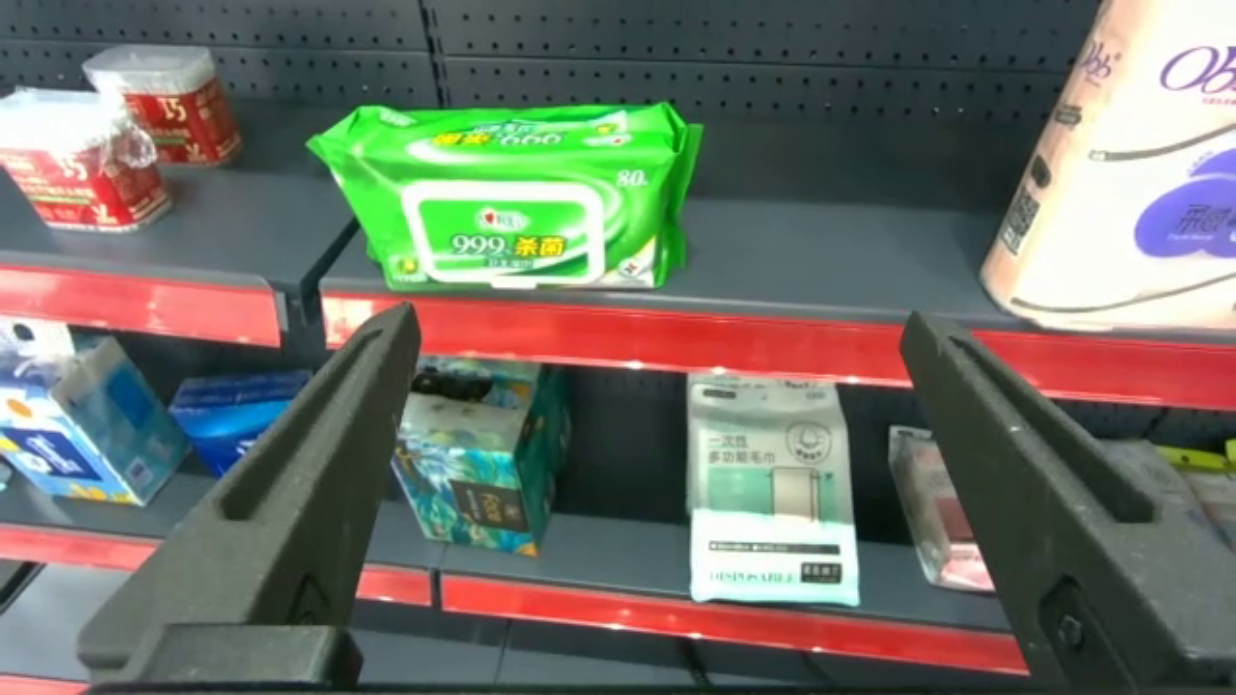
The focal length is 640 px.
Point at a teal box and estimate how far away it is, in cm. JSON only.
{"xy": [477, 462], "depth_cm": 57.6}
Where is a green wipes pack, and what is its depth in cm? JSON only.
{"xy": [508, 199], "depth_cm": 34.8}
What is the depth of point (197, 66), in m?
0.496
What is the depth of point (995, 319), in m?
0.395
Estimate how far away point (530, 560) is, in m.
0.679
